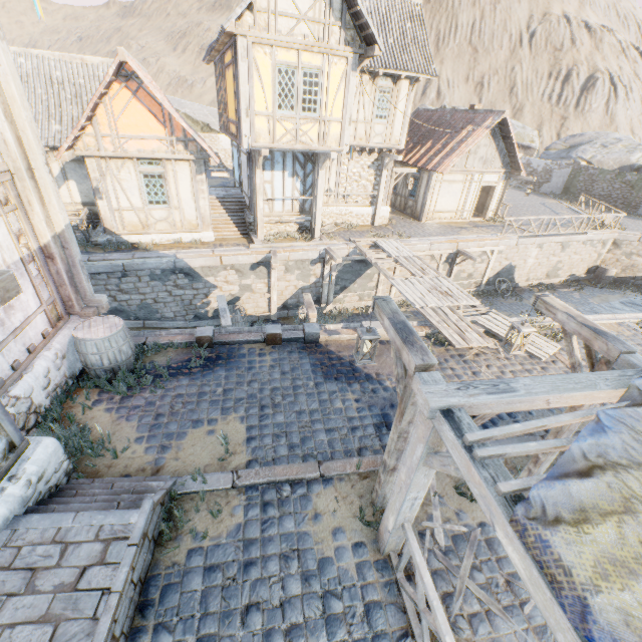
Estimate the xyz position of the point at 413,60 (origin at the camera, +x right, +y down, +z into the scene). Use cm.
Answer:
(420, -1178, 1452)

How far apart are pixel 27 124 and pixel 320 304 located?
467 inches

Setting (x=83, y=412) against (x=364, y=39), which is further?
(x=364, y=39)

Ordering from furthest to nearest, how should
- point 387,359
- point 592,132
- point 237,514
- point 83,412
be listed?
point 592,132 → point 387,359 → point 83,412 → point 237,514

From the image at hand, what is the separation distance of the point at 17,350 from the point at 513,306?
2085cm

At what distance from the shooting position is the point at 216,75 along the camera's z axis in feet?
51.7

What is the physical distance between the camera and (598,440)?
2.57m

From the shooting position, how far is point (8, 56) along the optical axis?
17.5 feet

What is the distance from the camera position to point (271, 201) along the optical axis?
14.8 meters

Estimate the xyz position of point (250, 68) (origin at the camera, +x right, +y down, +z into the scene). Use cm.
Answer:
(-226, -806, 1026)

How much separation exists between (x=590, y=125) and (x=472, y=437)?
6721 centimetres

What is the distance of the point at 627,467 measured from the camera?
93.8 inches

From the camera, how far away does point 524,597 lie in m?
4.23

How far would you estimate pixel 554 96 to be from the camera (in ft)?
167

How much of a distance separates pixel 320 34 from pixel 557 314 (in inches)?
448

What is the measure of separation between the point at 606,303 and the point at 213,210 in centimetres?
2348

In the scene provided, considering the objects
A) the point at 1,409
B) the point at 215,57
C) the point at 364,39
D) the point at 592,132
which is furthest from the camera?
the point at 592,132

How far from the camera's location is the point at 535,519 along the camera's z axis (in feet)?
6.74

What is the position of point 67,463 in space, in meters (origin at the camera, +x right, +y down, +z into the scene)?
(-3.87, 2.18, 4.90)

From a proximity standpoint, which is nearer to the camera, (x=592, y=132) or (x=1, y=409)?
(x=1, y=409)

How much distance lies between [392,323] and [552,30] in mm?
82369

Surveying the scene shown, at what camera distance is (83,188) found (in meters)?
13.9

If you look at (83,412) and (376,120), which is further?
(376,120)
